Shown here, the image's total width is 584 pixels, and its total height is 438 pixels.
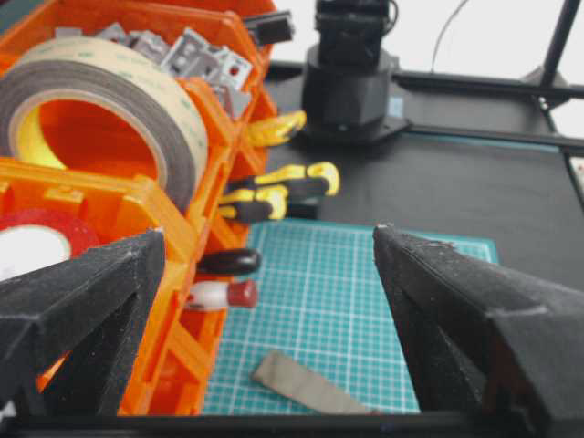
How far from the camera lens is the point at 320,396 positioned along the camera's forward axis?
0.525m

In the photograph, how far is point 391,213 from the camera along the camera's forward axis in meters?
0.791

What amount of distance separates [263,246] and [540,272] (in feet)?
1.116

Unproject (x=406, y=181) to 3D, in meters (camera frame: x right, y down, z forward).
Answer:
(0.183, -0.050, 0.849)

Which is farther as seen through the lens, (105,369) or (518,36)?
(518,36)

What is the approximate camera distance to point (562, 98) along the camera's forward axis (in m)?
1.089

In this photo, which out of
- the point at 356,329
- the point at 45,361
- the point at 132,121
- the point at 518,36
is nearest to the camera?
the point at 45,361

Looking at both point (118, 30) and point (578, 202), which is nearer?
point (118, 30)

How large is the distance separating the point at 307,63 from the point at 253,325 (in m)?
0.488

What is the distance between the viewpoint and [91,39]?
307mm

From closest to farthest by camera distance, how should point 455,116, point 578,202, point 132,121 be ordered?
point 132,121 → point 578,202 → point 455,116

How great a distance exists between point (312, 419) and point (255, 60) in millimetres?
437

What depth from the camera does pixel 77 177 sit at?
288mm

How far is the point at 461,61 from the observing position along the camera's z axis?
1.328 metres

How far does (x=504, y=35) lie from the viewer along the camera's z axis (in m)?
1.275

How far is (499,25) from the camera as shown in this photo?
126.0cm

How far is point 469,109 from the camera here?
1.048 m

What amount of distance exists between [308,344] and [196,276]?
175 mm

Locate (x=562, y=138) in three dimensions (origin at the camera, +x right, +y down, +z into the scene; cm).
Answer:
(45.2, -12.4, 93.0)

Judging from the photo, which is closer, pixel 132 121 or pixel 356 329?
pixel 132 121

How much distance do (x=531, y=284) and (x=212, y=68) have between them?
35.8cm

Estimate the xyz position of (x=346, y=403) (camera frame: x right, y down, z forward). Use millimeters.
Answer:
(58, 169, 520)

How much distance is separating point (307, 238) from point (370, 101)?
32.1 cm
